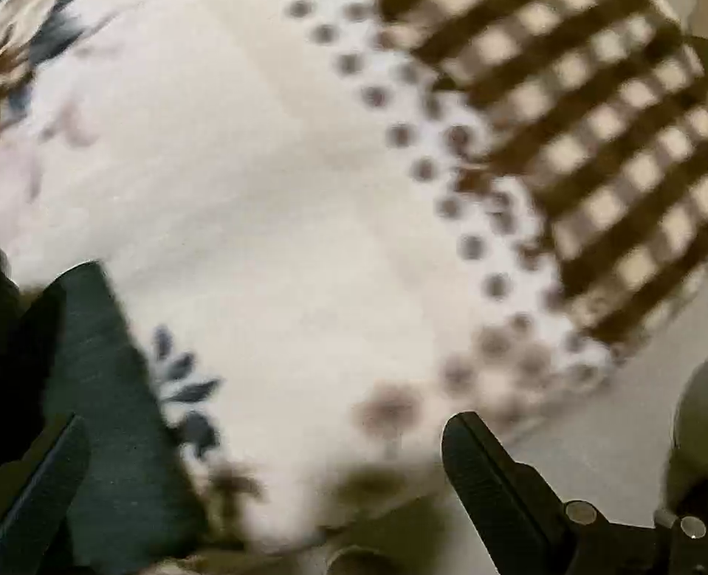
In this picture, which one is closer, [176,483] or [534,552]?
[534,552]

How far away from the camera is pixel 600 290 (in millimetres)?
208

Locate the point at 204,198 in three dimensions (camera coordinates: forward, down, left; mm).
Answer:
(225, -47, 77)

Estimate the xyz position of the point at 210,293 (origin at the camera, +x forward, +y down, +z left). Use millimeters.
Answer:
(224, 3, 73)

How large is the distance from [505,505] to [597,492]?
45.0 cm

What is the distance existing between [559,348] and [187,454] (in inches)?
7.92

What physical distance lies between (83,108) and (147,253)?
114mm

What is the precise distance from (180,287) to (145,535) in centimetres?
14.1

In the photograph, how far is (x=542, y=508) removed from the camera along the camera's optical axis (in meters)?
0.08

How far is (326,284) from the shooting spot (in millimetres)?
219

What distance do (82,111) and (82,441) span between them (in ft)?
0.77

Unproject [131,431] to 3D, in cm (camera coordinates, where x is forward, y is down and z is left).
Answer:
(21.6, 7.9, 11.7)

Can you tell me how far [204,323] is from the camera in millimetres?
224

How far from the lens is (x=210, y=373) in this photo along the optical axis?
0.22 m

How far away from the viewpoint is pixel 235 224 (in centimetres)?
22.3

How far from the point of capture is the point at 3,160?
0.24 metres

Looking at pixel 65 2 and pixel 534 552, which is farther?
pixel 65 2

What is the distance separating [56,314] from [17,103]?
172mm

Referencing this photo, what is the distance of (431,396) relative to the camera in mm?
212

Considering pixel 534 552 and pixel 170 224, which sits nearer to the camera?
pixel 534 552

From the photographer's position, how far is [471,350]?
211 millimetres
